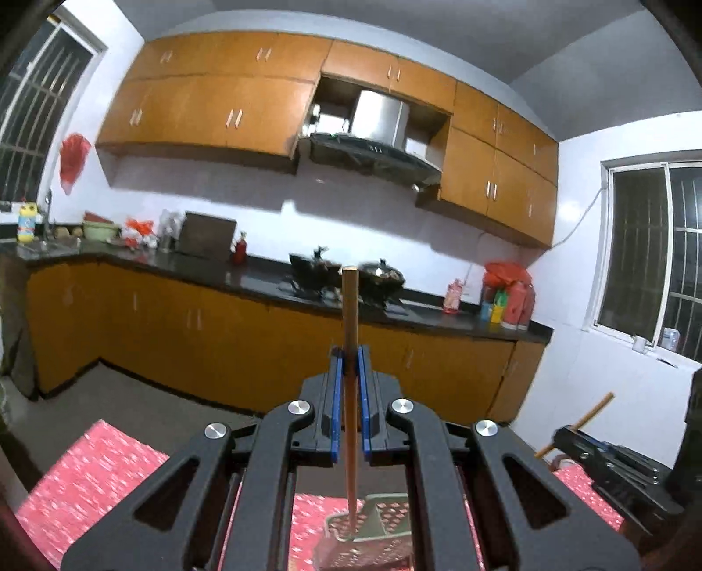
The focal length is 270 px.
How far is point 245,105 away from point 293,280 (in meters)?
1.149

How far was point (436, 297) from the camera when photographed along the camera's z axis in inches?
78.83

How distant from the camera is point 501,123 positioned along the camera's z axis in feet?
4.996

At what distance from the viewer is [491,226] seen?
1.825 m

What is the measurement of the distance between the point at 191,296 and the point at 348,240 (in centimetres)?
108.9

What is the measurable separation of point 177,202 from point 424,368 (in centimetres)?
201.9

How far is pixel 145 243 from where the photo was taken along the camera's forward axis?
1520 mm

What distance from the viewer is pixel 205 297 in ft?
4.006

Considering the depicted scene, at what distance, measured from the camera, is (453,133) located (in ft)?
4.897

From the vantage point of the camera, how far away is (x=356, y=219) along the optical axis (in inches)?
72.99

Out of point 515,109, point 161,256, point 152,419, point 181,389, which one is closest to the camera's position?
point 152,419

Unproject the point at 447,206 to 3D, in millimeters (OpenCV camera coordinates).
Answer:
(648, -527, 1675)

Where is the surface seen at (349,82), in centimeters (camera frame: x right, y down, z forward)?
(-0.2, -128.9, 137.2)

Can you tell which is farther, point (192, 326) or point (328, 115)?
point (328, 115)

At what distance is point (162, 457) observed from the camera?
0.318m

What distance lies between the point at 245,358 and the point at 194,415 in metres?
0.479

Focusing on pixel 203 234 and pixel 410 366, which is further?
pixel 203 234

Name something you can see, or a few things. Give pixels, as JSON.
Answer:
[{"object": "holder", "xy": [373, 536]}, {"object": "chopstick", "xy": [350, 395]}]
